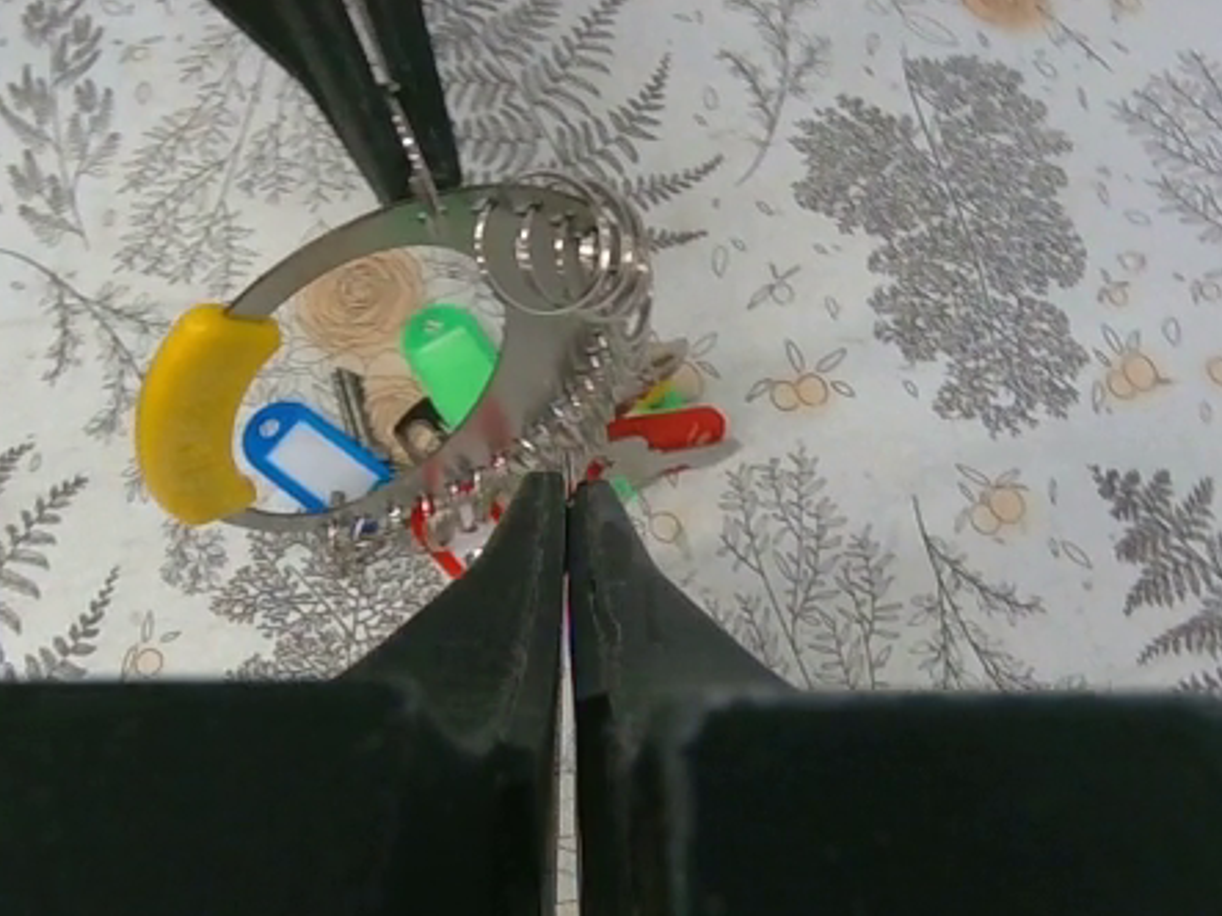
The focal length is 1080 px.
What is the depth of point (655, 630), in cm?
9.2
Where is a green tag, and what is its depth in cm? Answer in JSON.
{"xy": [451, 357], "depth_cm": 30.7}
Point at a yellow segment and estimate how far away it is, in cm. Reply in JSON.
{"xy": [213, 351], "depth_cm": 16.7}
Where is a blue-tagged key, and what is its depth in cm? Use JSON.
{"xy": [310, 456], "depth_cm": 29.8}
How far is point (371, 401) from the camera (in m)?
0.306
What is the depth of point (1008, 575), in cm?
28.6
